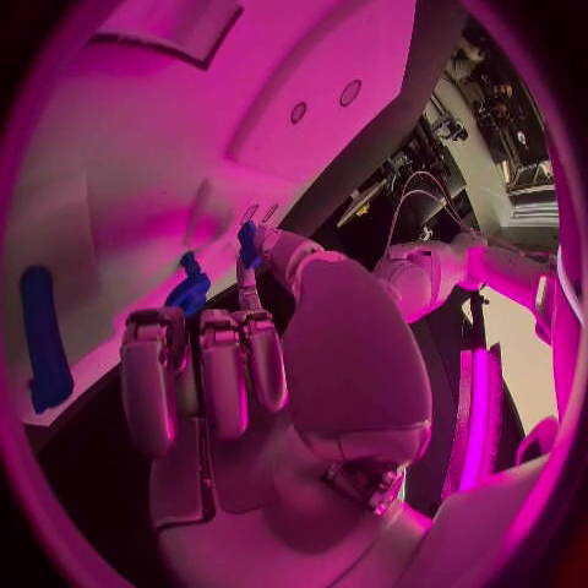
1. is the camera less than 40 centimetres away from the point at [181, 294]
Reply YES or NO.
YES
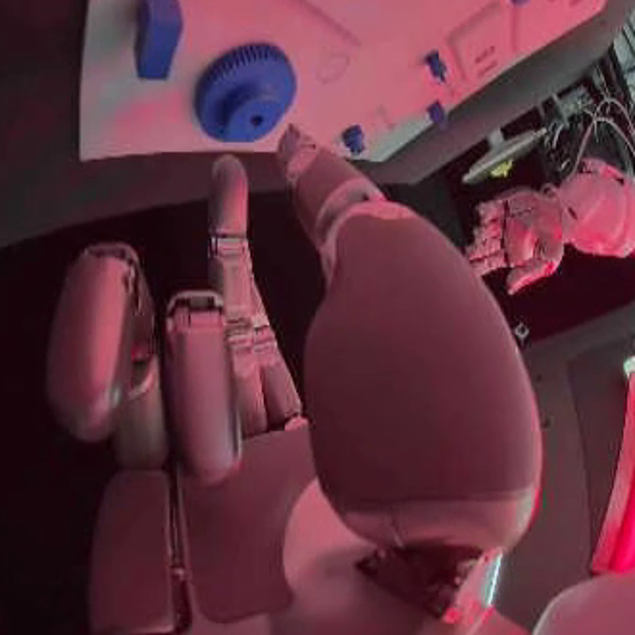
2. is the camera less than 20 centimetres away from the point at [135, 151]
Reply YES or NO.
YES
